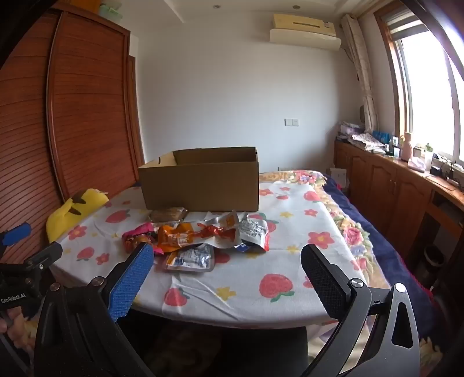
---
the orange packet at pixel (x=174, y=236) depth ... 30 centimetres
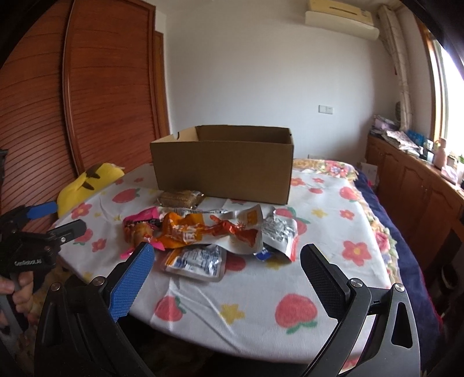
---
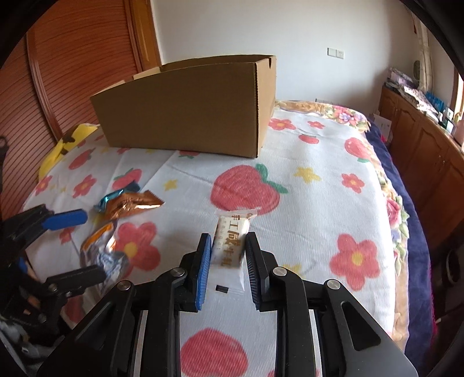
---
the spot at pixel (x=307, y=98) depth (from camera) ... 157 centimetres
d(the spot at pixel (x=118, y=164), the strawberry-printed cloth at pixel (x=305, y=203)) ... 28 centimetres
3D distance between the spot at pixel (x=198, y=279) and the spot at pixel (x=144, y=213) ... 13 centimetres
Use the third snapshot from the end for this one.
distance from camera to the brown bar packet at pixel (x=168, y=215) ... 39 centimetres
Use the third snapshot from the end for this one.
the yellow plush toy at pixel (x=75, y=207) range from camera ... 58 centimetres
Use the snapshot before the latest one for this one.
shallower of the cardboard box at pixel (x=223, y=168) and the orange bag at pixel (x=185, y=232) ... the orange bag
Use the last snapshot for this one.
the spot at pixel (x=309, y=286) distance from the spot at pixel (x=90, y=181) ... 32 centimetres
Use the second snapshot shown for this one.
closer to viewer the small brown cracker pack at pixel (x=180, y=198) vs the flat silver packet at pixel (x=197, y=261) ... the flat silver packet
